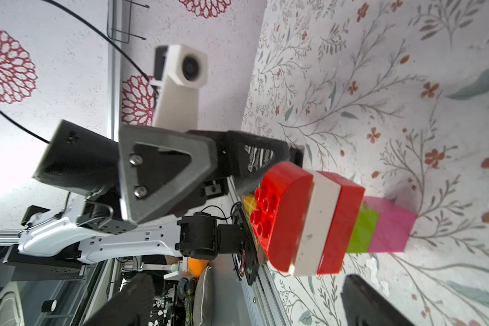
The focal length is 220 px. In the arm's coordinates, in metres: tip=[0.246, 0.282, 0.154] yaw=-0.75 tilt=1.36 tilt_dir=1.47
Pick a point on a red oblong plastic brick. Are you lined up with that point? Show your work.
Red oblong plastic brick: at (284, 191)
Where the gripper would land if lowered vertically: (462, 284)
Gap right in the picture ~ -0.008 m
Gap up in the picture ~ 0.046 m
Picture right, in the arm's axes = (cos(yaw), sin(yaw)) = (cos(-0.75), sin(-0.75)) = (0.732, -0.682)
Picture up, in the arm's axes = (-sin(yaw), cos(yaw)) = (0.682, 0.732)
Move = gap right * picture right + gap up * picture up = -0.008 * (0.732, -0.682) + 0.046 * (0.682, 0.732) = (0.026, 0.039) m
Target = tip + move = (0.246, 0.282) + (0.026, 0.039) = (0.272, 0.321) m
Distance to move = sqrt(0.026**2 + 0.039**2) = 0.047 m
Lined up (within 0.02 m)? 0.047 >= 0.02, so no
